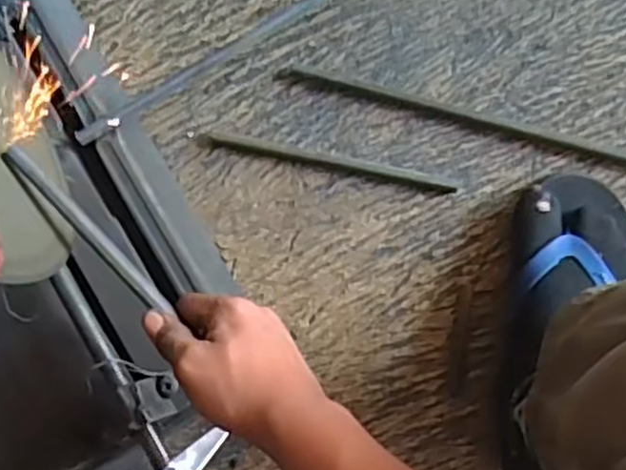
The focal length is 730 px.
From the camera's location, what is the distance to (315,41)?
671 mm

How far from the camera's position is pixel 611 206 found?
60.0cm

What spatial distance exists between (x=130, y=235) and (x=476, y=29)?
344mm

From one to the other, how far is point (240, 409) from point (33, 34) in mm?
396

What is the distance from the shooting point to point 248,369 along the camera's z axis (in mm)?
404

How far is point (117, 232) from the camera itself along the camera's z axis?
1.987 ft

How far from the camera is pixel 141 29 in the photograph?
697mm

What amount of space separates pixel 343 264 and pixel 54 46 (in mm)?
301

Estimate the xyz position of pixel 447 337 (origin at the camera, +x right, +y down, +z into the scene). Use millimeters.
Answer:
(115, 88, 623)

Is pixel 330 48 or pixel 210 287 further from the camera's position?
pixel 330 48

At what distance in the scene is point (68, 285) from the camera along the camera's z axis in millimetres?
564

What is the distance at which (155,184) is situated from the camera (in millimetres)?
617

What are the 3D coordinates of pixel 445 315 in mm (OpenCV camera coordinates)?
(114, 69, 626)

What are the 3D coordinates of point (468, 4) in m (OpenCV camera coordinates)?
(0.135, -0.198, 0.655)

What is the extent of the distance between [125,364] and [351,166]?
0.26m

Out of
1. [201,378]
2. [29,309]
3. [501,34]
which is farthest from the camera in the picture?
[501,34]

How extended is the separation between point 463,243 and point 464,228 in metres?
0.01

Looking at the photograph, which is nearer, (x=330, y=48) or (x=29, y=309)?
(x=29, y=309)

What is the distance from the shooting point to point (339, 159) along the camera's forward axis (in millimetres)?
653

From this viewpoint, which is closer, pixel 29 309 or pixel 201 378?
pixel 201 378

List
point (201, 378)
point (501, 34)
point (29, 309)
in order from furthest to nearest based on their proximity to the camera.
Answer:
point (501, 34), point (29, 309), point (201, 378)

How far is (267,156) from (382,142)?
4.06 inches

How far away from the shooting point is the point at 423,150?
0.64 m
